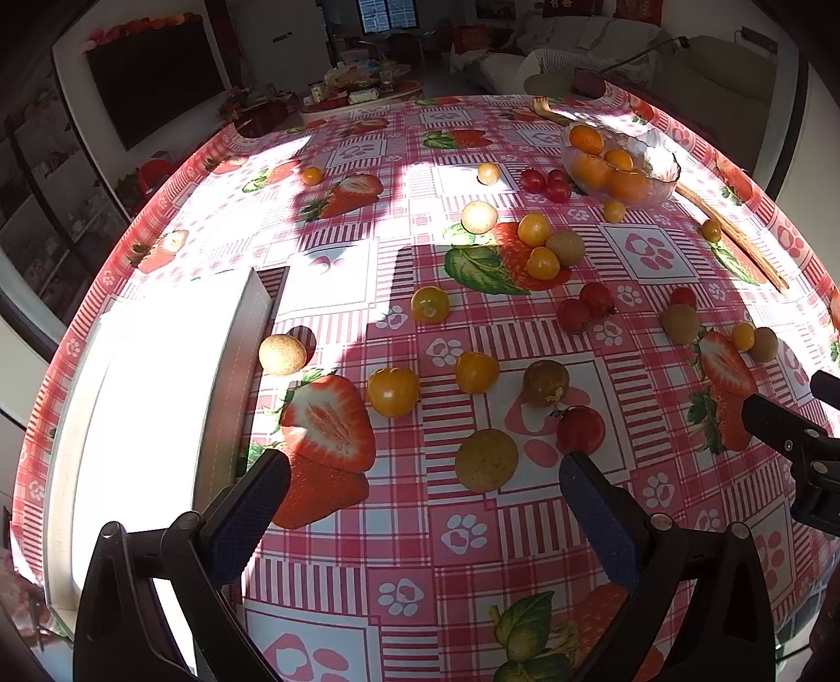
With the round brown fruit seen at <479, 216> as the destination, does the yellow tomato seen at <395, 387> travel closer to the camera or farther from the camera? Return JSON.
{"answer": "farther"}
Looking from the round brown fruit seen at <479, 216> in the image, is the yellow tomato seen at <395, 387> up or down? Return JSON.
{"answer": "down"}
Quick one: the tan round fruit seen at <488, 455> narrower than 50 mm? Return JSON.
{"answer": true}
Does the yellow tomato seen at <395, 387> span less than 40 mm in width? Return JSON.
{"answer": true}
quick depth q: does the round brown fruit seen at <479, 216> need to go farther from the cam or closer to the cam to get to the tan round fruit seen at <488, 455>? Return JSON.
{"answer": "closer"}
On the screen, which way vertically is the tan round fruit seen at <488, 455> from the round brown fruit seen at <479, 216>? Up or down? Return JSON.
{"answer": "down"}
